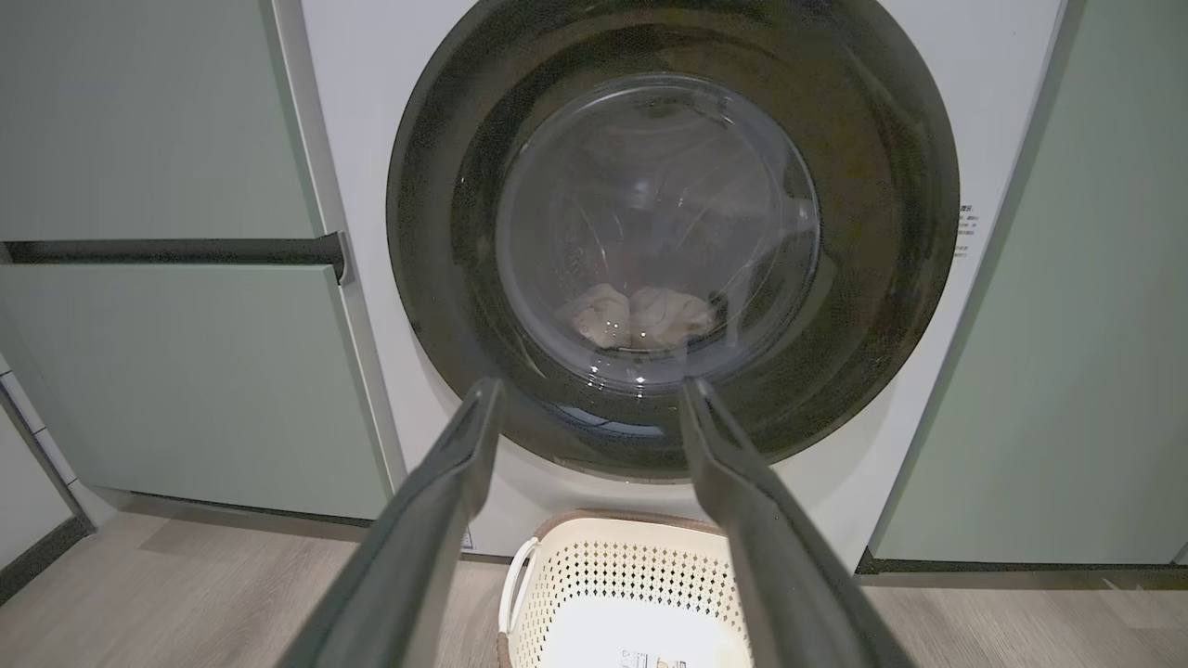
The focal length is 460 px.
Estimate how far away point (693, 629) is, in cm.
56.0
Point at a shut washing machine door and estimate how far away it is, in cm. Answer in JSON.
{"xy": [672, 251], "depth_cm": 43.1}
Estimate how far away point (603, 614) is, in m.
0.581
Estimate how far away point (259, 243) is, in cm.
46.3
